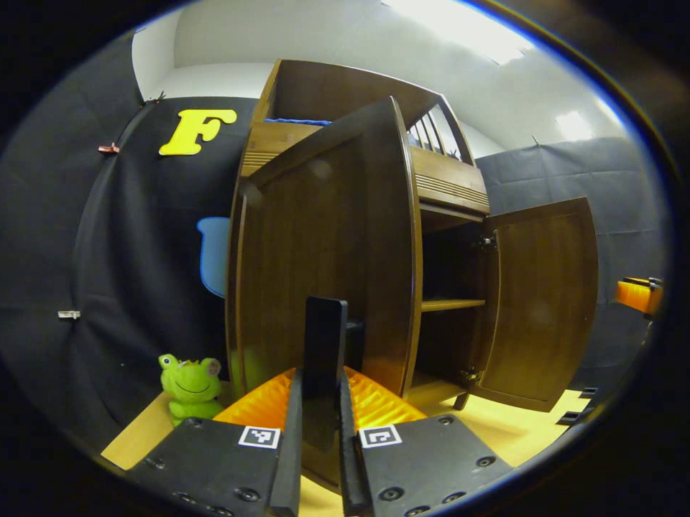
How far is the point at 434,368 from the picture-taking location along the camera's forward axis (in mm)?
603

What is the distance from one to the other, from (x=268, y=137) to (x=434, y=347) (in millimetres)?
757

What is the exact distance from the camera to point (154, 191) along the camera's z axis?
0.592 metres

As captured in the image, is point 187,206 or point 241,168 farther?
point 187,206

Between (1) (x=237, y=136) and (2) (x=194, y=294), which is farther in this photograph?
(1) (x=237, y=136)

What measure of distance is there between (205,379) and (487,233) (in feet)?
2.487

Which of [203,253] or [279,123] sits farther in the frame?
[203,253]

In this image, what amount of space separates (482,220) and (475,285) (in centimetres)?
18.5

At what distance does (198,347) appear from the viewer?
63.5 centimetres

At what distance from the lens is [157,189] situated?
597mm

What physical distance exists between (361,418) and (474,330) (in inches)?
21.75

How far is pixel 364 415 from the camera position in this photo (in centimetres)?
7.7

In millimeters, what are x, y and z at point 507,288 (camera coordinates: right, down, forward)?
(377, 73, 428)

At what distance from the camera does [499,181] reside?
44.81 inches

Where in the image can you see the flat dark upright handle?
(324, 344)

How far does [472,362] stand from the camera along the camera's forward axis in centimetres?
47.8

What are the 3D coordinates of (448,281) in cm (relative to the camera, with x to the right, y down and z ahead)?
(30.5, 7.3, 62.1)

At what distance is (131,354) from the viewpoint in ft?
1.576
